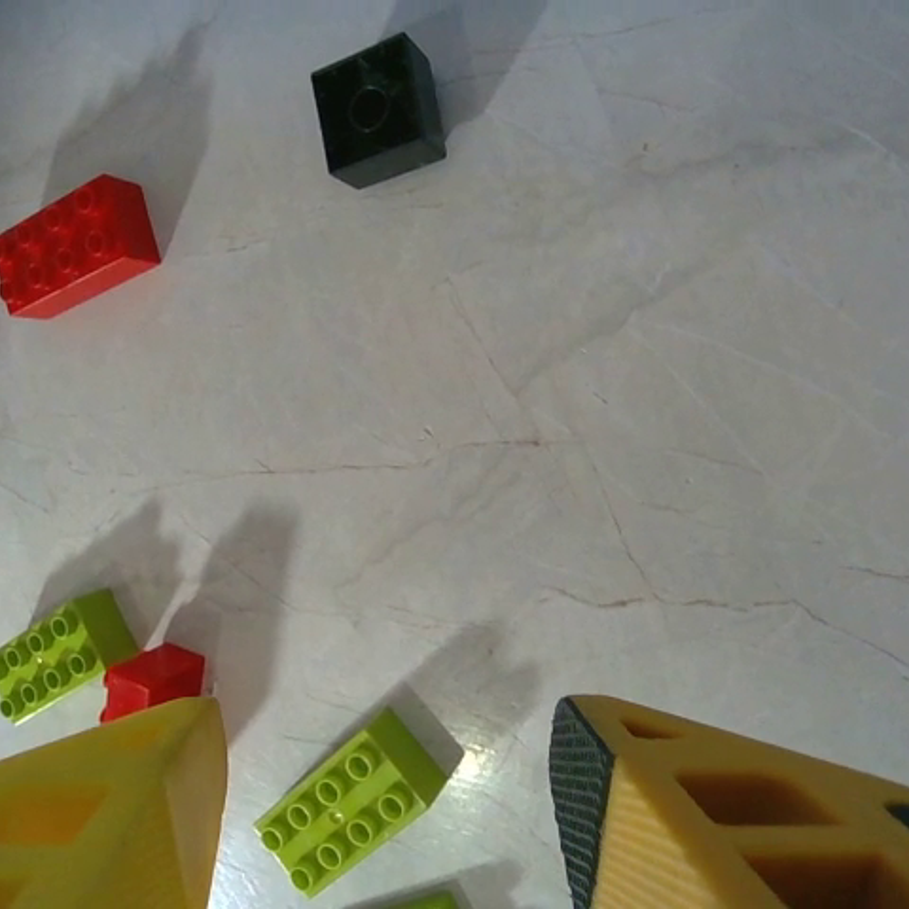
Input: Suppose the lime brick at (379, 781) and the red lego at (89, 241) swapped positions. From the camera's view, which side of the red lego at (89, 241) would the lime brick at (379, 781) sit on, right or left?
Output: left
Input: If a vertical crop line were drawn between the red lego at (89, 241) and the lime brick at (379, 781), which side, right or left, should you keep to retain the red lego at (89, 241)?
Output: left
